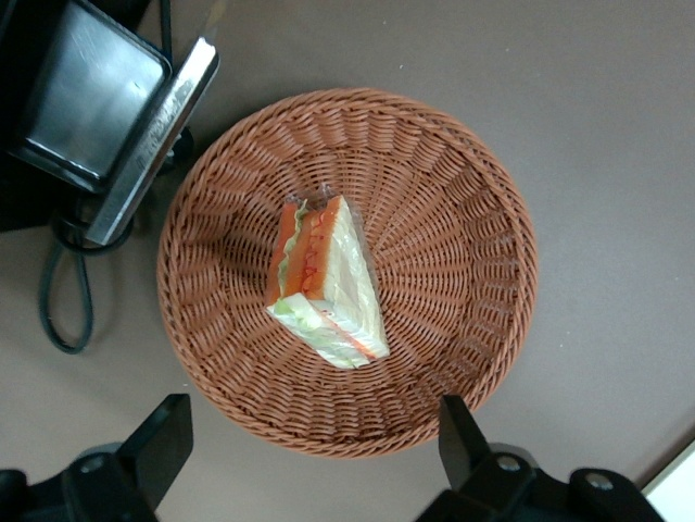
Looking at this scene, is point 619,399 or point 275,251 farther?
point 619,399

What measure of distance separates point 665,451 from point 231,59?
1.809ft

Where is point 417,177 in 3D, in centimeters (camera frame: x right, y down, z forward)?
(5.5, -7.3, 34.6)

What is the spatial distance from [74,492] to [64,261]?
33.5cm

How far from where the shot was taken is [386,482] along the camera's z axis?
1.391 feet

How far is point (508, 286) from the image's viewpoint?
0.333 metres

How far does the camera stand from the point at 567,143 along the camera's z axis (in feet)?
1.177

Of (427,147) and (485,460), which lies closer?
(485,460)

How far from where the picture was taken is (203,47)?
0.858ft

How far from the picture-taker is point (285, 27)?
0.334 metres

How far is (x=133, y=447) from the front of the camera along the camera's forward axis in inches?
4.45

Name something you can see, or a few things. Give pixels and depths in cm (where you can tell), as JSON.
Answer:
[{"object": "cable", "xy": [60, 314]}, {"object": "sandwich", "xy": [326, 283], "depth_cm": 24.6}]

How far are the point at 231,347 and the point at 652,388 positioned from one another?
1.324 ft

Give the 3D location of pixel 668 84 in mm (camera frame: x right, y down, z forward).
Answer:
(266, -153, 351)

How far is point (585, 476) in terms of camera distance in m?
0.097

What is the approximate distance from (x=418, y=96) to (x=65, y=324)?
37.1cm

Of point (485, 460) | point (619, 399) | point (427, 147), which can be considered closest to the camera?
point (485, 460)

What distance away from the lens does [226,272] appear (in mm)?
361
